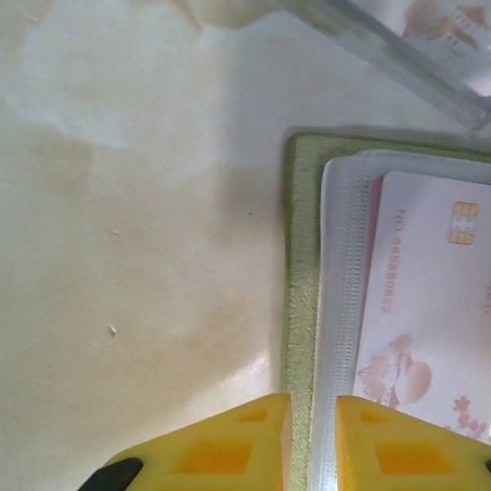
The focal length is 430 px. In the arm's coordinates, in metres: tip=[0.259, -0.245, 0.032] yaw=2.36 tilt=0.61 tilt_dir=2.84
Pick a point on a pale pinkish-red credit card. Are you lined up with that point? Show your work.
Pale pinkish-red credit card: pixel (437, 300)
Where the gripper would land if lowered vertically: (271, 379)
Gap right in the image ~ 0.042 m
Gap up in the image ~ 0.018 m
Image right, in the arm's axes = (cos(yaw), sin(yaw)) = (cos(2.36), sin(2.36)) = (-0.710, 0.704)
Image up, in the arm's axes = (-sin(yaw), cos(yaw)) = (-0.704, -0.710)
Move = gap right * image right + gap up * image up = 0.042 * (-0.710, 0.704) + 0.018 * (-0.704, -0.710) = (-0.042, 0.017) m
Target = tip + move = (0.259, -0.245) + (-0.042, 0.017) = (0.217, -0.228) m
Length of the move = sqrt((-0.042)**2 + 0.017**2) = 0.045 m
Lined up (within 0.02 m)? 0.045 >= 0.02, so no
